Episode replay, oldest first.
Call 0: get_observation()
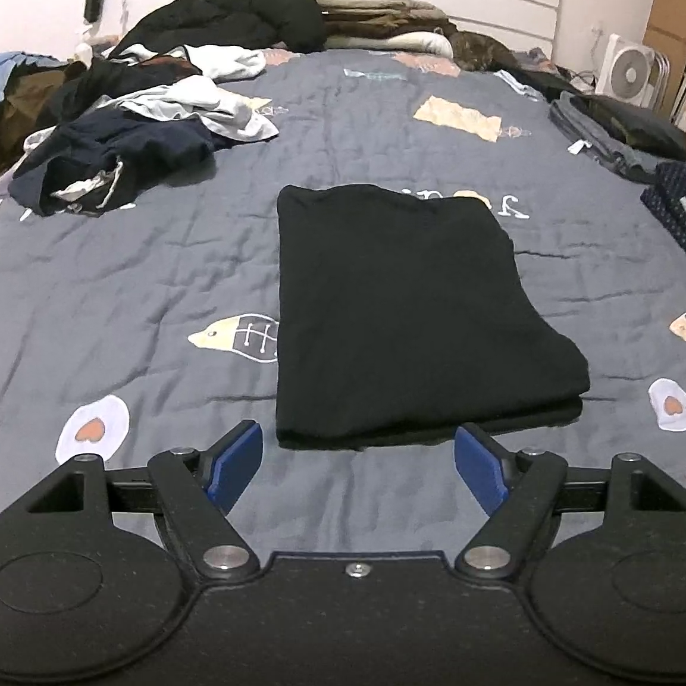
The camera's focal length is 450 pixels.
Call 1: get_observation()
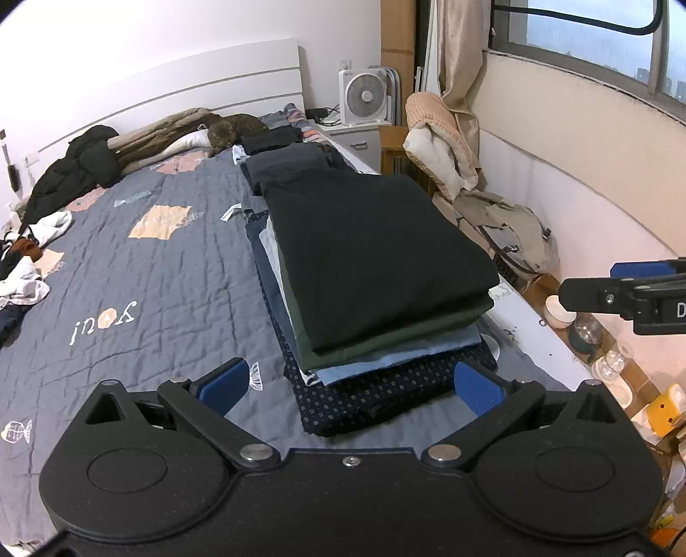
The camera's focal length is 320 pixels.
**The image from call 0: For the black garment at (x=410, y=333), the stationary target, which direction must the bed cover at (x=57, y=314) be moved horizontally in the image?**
Right

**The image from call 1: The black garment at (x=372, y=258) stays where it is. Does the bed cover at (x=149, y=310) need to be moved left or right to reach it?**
Right

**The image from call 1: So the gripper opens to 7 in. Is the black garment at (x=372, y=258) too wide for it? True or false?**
True

